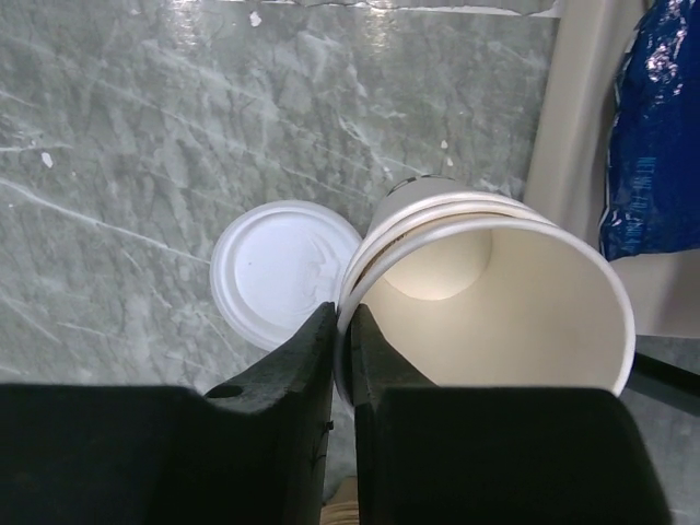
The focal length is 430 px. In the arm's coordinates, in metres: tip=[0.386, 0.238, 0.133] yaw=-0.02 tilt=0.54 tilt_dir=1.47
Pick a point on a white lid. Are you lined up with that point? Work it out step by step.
White lid: at (280, 259)
Going straight down, the gripper lands at: (342, 229)
Error right in the image ~ -0.037 m
Error up in the image ~ -0.017 m
Image right, in the arm's axes = (cos(yaw), sin(yaw)) = (cos(-0.02), sin(-0.02)) = (1.000, -0.020)
Image up, in the arm's axes = (-sin(yaw), cos(yaw)) = (0.020, 1.000)
Move = error right * image right + error up * image up = -0.037 * (1.000, -0.020) + (-0.017) * (0.020, 1.000) = (-0.037, -0.016) m
Goal = tip + move = (0.386, 0.238) + (-0.037, -0.016) = (0.349, 0.222) m
Length of the move = sqrt((-0.037)**2 + (-0.016)**2) = 0.040 m
Lined up (within 0.02 m)? 0.040 >= 0.02, so no
